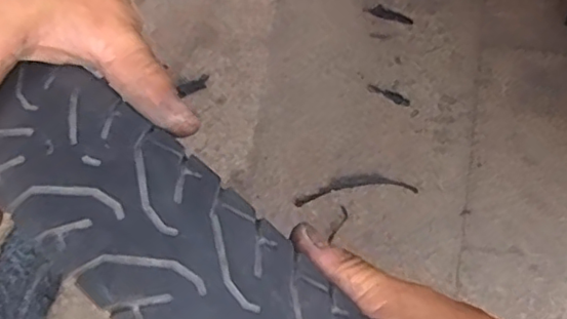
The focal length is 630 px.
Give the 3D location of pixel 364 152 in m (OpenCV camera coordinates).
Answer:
(0.077, -0.007, 0.597)

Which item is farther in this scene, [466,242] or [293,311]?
[466,242]

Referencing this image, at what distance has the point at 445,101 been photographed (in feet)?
1.978

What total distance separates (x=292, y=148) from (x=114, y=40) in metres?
0.355

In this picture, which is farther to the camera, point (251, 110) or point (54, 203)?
point (251, 110)

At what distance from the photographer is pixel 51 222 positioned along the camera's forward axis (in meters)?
0.229

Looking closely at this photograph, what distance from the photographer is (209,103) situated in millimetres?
610

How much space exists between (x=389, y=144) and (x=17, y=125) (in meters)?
0.406

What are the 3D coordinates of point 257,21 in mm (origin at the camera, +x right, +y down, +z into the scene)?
(-25, -136, 627)

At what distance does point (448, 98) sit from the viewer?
0.603 meters

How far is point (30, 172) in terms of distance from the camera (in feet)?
0.771

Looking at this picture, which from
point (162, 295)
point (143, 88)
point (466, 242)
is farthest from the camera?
point (466, 242)

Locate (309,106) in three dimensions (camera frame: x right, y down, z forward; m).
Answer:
(0.025, -0.051, 0.607)

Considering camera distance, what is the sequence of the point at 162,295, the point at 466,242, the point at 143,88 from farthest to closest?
1. the point at 466,242
2. the point at 143,88
3. the point at 162,295

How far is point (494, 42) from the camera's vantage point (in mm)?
611

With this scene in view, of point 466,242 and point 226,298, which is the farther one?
point 466,242

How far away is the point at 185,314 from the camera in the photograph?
218mm

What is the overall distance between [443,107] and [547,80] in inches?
4.05

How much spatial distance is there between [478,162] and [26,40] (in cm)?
44.9

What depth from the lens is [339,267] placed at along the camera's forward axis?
0.250m

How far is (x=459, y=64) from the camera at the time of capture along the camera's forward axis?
609 mm

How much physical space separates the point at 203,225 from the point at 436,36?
17.83 inches
